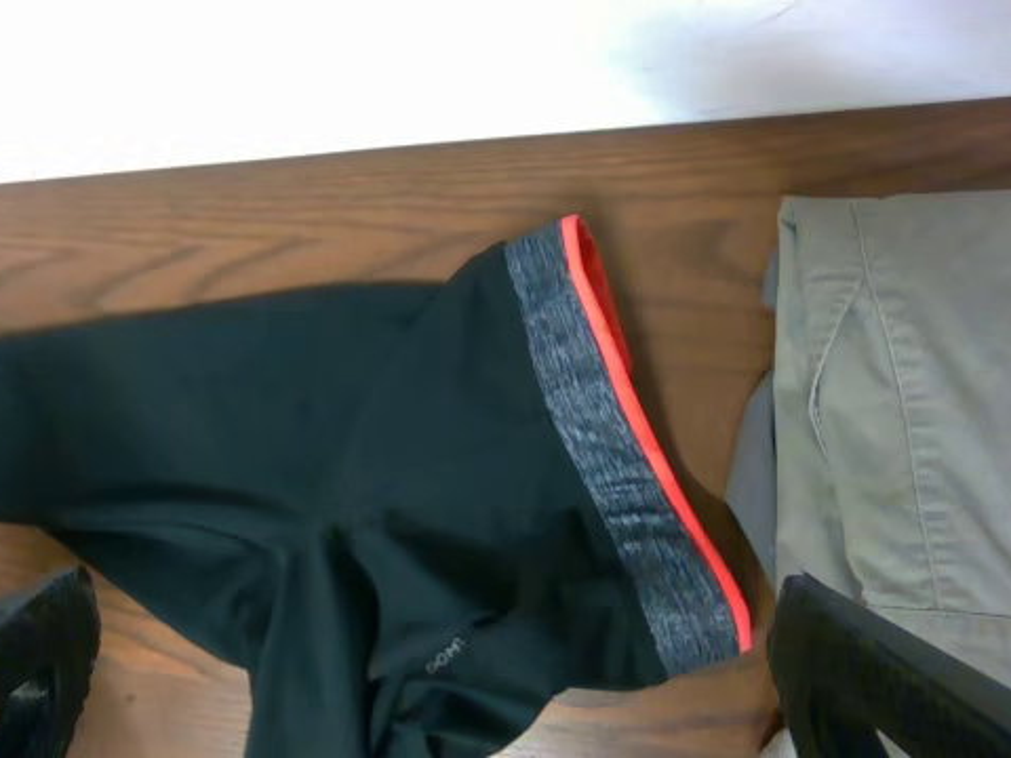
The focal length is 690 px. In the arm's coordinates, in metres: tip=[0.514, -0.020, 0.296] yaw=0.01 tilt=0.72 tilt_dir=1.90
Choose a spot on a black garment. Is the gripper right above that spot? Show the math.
Black garment: at (348, 466)
Spot straight below the gripper: (580, 568)
Gap right in the picture: about -0.138 m
Gap up in the picture: about 0.058 m
Picture right, in the arm's axes = (cos(yaw), sin(yaw)) = (cos(0.01), sin(0.01)) = (1.000, 0.010)
Picture up, in the arm's axes = (-sin(yaw), cos(yaw)) = (-0.010, 1.000)
Move = gap right * picture right + gap up * picture up = -0.138 * (1.000, 0.010) + 0.058 * (-0.010, 1.000) = (-0.139, 0.057) m
New position = tip + move = (0.514, -0.020) + (-0.139, 0.057) = (0.375, 0.037) m
Distance to move = sqrt((-0.139)^2 + 0.057^2) = 0.150 m
Lined up (within 0.02 m)? 0.150 >= 0.02, so no
